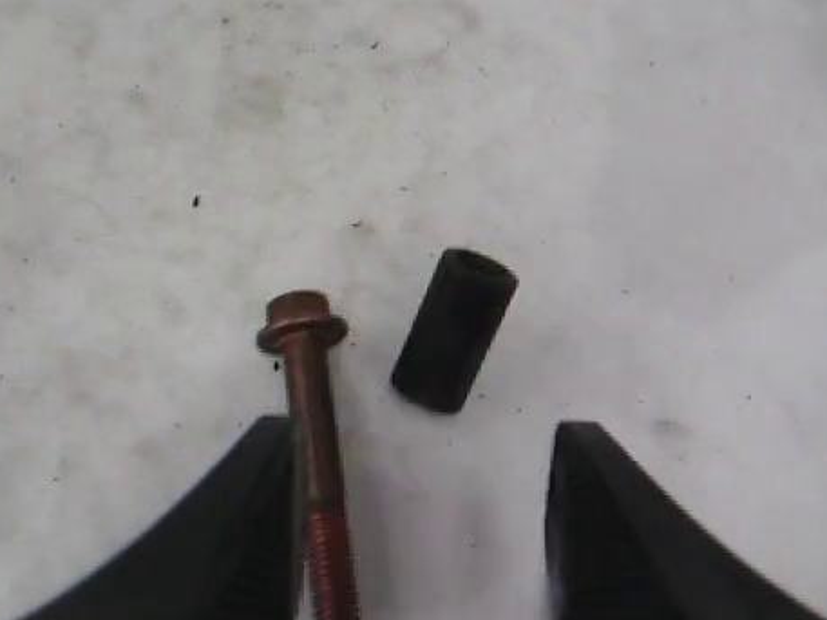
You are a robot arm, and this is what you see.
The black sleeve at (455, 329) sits 195 millimetres from the camera.
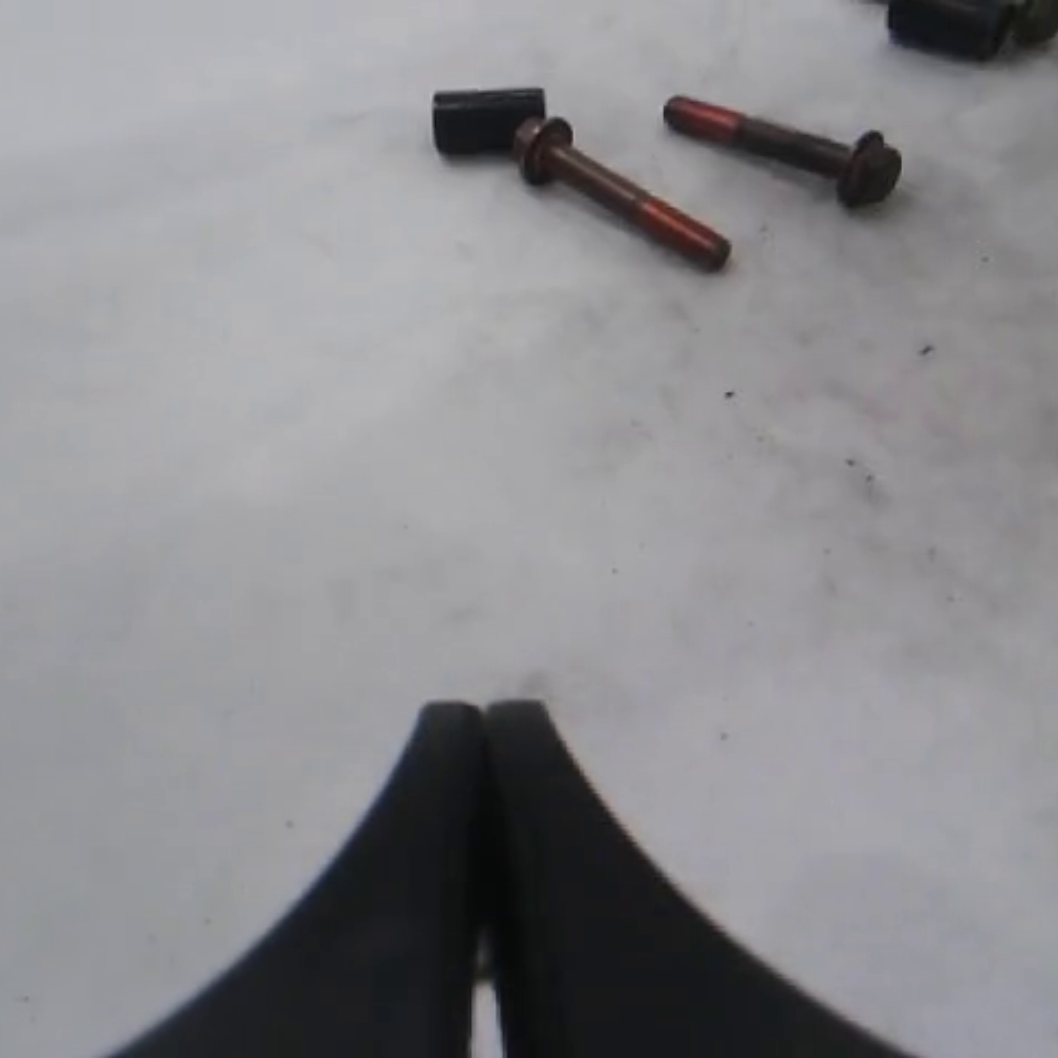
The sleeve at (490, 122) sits 328 millimetres from the camera.
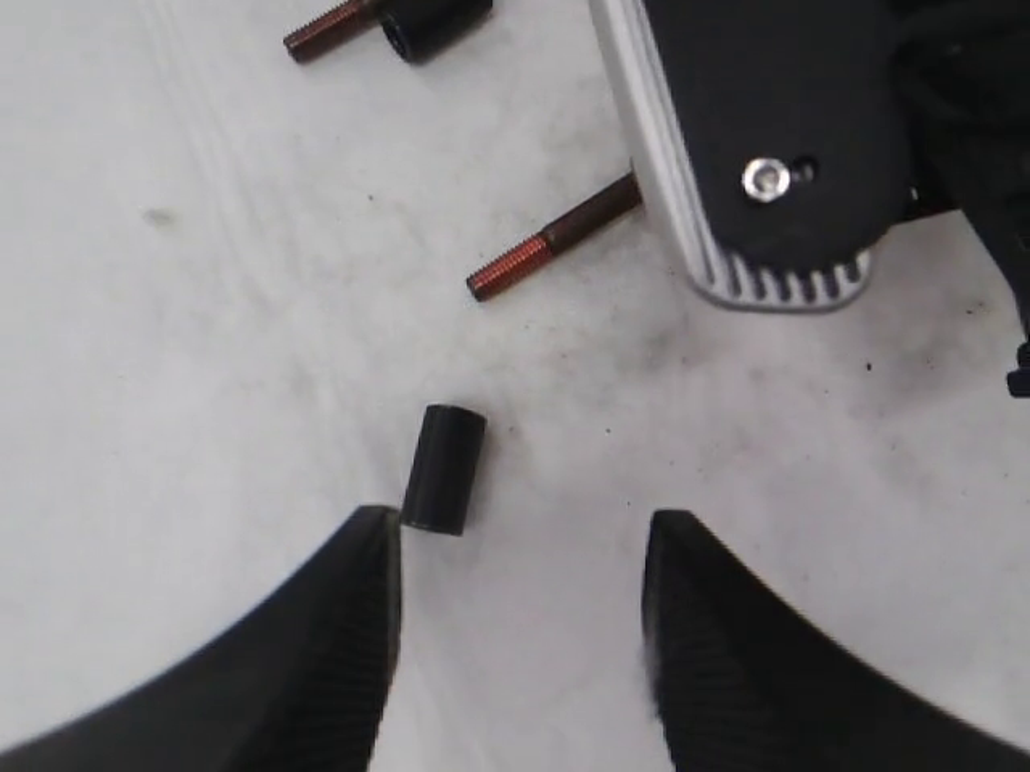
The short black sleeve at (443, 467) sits 213 millimetres from the camera.
